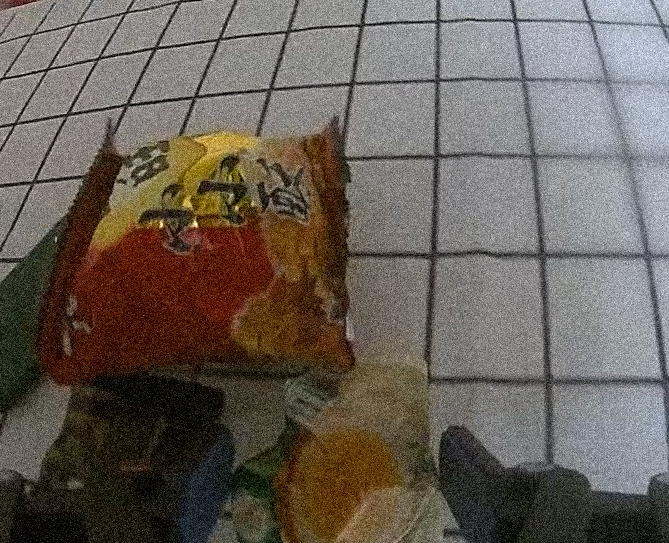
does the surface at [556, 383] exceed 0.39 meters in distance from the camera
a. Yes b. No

b

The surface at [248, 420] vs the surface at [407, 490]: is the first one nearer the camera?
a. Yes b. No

b

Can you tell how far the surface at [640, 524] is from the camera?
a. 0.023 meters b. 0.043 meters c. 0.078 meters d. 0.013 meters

c

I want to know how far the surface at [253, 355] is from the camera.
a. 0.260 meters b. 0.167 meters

b

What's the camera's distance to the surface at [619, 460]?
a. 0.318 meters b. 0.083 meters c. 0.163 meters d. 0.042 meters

c

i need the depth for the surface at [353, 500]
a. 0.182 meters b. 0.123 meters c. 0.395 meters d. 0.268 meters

b

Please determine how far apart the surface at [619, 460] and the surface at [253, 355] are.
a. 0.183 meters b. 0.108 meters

b

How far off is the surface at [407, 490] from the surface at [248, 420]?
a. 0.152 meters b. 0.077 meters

b

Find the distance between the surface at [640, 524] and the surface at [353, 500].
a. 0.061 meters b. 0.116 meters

a

